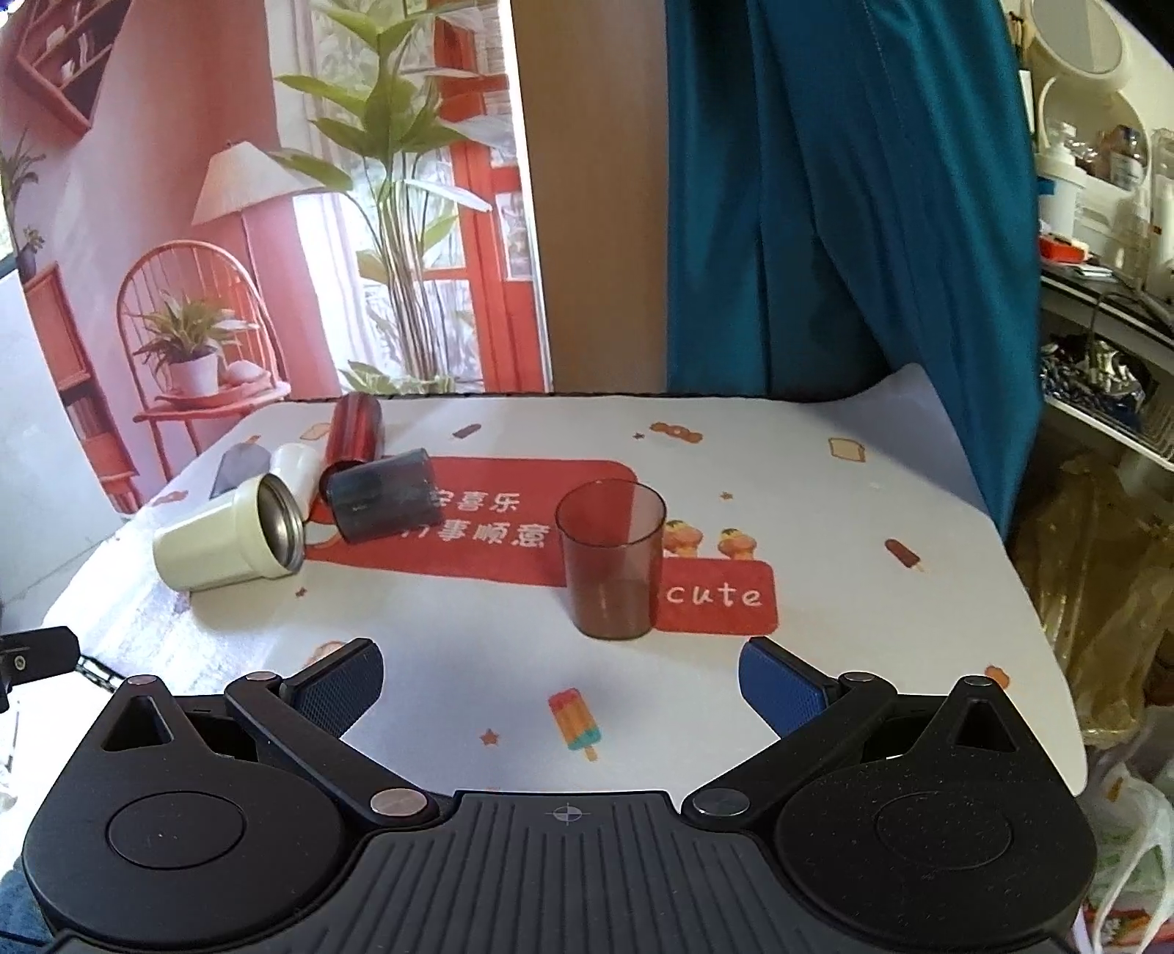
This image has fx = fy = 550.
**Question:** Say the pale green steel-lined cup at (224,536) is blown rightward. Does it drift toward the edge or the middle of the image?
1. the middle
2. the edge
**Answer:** 1. the middle

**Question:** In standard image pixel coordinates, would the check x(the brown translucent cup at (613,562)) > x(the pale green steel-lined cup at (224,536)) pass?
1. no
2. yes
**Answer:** 2. yes

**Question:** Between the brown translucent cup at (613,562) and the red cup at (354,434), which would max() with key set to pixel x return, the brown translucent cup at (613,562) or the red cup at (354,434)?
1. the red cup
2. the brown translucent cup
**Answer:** 2. the brown translucent cup

